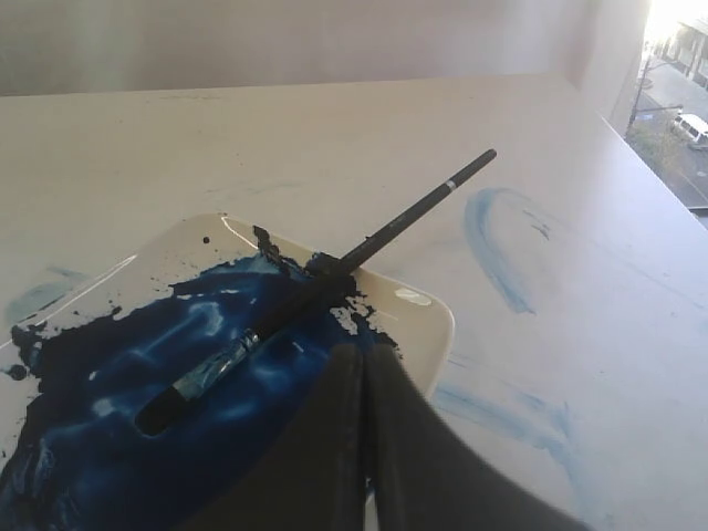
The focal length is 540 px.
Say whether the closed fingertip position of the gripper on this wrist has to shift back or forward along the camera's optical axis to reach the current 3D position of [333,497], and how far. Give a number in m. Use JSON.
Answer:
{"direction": "back", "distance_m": 0.054}

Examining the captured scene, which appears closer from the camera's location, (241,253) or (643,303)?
(643,303)

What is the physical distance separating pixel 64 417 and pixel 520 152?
44.3 centimetres

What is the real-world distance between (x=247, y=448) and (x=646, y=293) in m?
0.273

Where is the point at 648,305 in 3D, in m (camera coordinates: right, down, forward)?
(0.192, 0.042, 0.357)

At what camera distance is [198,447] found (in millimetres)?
283

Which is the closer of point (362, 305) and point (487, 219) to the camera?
point (362, 305)

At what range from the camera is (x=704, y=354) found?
32.2 cm

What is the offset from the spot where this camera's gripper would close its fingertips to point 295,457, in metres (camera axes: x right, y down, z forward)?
(-0.010, -0.003, -0.043)

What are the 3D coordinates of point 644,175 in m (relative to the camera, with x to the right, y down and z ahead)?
(0.262, -0.060, 0.494)

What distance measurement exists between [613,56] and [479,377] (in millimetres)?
634

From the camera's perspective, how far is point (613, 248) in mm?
408

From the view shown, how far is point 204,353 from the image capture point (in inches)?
13.13

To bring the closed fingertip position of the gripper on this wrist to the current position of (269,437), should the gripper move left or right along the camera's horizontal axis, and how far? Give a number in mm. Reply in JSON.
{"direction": "left", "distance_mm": 45}

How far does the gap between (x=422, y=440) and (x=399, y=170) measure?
45.1 cm

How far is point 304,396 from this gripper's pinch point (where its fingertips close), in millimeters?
194

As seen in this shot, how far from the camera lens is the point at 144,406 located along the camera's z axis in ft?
0.998

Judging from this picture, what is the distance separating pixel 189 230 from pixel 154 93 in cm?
38.1

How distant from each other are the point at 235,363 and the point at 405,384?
0.242 metres

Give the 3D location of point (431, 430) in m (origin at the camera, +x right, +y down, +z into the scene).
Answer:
(0.012, 0.028, 0.082)

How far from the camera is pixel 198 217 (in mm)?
411

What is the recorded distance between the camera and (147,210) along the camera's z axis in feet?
1.560

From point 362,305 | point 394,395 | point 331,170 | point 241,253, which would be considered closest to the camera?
point 394,395

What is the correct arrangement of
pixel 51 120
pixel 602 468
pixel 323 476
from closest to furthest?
pixel 323 476 < pixel 602 468 < pixel 51 120

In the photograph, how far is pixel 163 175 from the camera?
20.74 inches

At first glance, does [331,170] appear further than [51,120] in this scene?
No

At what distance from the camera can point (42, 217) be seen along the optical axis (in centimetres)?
47.3
